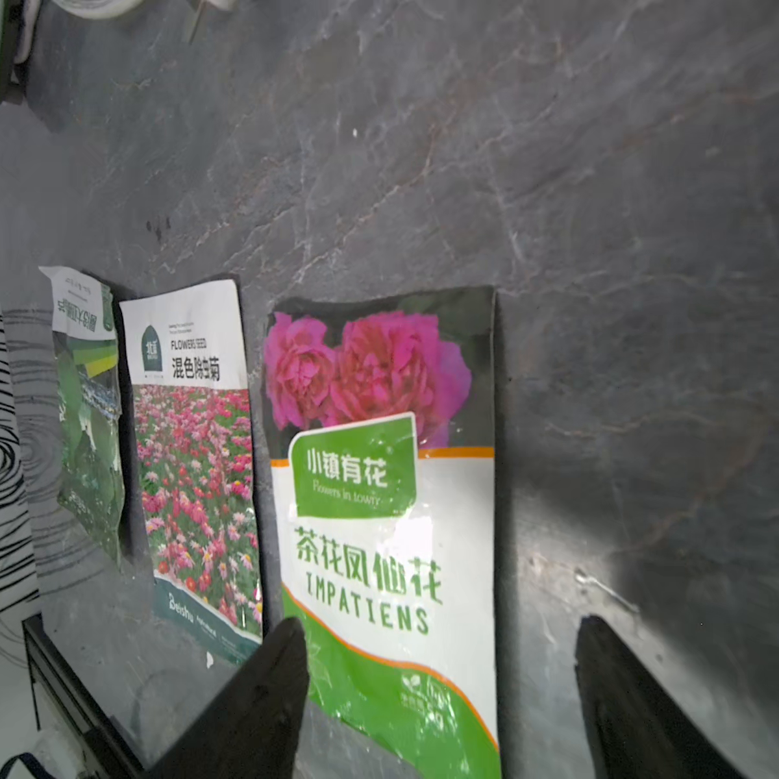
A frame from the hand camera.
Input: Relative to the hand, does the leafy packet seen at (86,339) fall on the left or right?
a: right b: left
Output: b
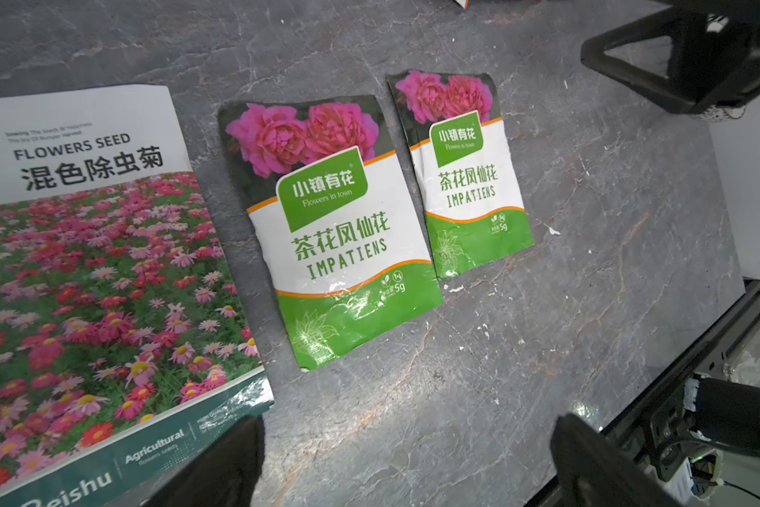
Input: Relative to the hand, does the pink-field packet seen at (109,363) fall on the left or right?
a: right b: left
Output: b
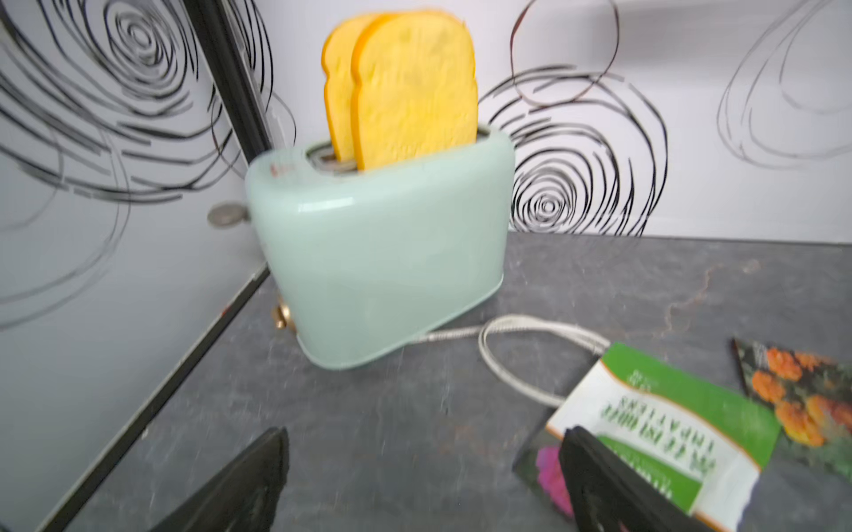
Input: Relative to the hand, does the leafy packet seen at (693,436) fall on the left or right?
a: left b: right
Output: b
